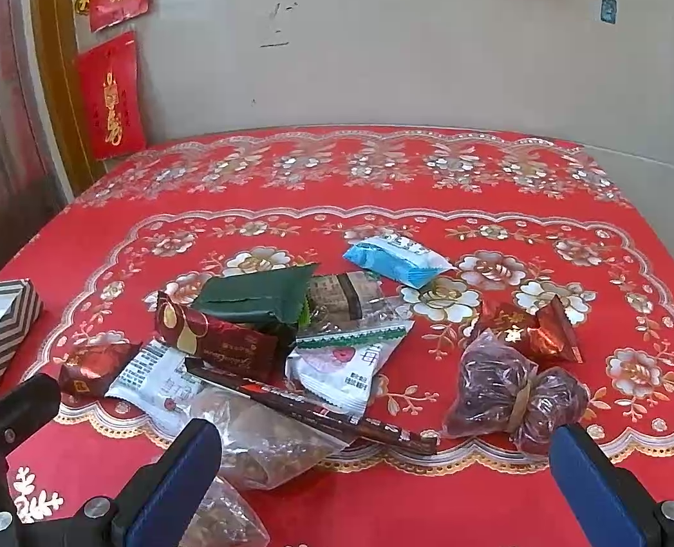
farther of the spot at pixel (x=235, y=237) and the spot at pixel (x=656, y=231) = the spot at pixel (x=656, y=231)
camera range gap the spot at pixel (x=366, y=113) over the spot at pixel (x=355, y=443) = 45.3 centimetres
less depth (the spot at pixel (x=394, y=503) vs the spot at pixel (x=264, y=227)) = the spot at pixel (x=394, y=503)
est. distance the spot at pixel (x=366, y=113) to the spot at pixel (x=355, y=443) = 59.0 centimetres
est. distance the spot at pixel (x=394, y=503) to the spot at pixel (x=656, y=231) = 80.1 centimetres
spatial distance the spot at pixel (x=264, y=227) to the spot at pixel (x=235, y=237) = 3.2 centimetres
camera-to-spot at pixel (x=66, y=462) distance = 19.8 centimetres
